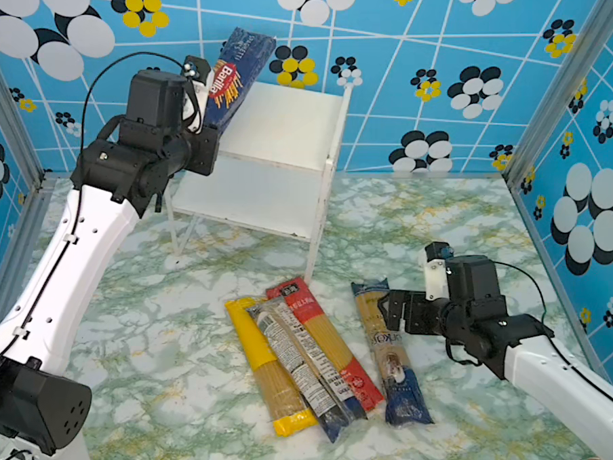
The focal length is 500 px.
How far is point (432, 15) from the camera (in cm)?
95.9
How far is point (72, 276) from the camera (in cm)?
47.2
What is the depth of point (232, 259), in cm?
107.3
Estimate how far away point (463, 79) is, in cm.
106.4
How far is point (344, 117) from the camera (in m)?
0.827
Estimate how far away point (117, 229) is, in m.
0.511
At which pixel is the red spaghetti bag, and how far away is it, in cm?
(293, 293), 98.4 cm
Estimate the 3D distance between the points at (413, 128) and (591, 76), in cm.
34.8
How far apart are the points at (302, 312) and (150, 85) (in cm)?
56.7
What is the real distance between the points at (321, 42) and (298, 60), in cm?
5.9
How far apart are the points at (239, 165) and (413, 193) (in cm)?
57.3
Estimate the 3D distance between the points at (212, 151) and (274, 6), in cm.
42.7
